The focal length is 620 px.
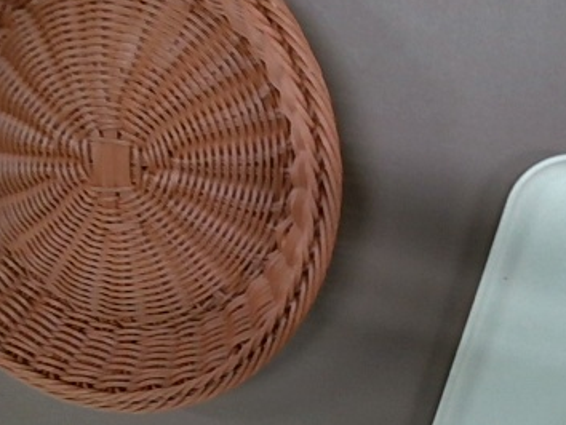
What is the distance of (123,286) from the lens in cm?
40.7

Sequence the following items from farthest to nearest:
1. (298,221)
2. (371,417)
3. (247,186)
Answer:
(371,417)
(247,186)
(298,221)

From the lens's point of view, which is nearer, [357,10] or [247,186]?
[357,10]

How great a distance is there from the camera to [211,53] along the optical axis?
35.9cm

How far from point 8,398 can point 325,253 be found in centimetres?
30.2

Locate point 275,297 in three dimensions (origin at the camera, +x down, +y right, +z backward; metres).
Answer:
(0.048, -0.004, -0.344)

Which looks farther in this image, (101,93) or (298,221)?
(101,93)

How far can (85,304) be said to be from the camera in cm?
42.1

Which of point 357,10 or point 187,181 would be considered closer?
point 357,10

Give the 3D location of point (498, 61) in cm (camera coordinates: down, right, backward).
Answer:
(-8.1, 11.6, -33.0)

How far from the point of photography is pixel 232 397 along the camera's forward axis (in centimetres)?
41.9

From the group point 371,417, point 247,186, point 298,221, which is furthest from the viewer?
point 371,417

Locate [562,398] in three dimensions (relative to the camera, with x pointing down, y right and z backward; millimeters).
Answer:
(112, 167, -355)

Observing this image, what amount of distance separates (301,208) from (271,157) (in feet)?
0.13

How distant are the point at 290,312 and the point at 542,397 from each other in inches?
6.49

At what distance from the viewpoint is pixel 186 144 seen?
0.37 meters

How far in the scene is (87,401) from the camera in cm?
38.5

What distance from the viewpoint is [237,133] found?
1.195ft

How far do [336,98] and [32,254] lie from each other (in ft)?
0.75

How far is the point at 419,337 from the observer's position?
374mm

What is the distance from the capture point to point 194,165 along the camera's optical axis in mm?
375

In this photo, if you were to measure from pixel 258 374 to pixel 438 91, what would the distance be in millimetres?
214

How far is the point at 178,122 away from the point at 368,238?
0.13m
